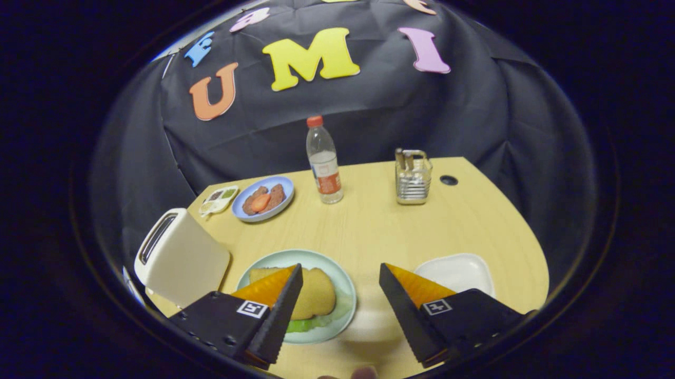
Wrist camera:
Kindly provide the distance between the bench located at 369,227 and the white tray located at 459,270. The distance separating the bench located at 369,227 and the white tray located at 459,270 is roughly 21.0 centimeters.
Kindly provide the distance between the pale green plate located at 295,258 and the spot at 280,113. The distance separating the pale green plate located at 295,258 and the spot at 280,113 is roughly 63.7 centimeters.
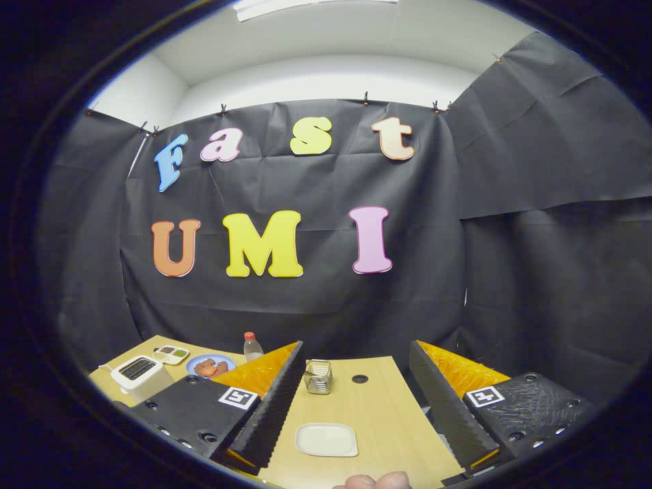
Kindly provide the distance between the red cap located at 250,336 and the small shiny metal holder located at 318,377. The distance separating the red cap located at 250,336 and the small shiny metal holder located at 318,377 is roughly 24.7 centimeters.
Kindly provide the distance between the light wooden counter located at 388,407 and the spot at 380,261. The distance separating the light wooden counter located at 388,407 and the spot at 380,261 is roughly 63.8 centimeters.
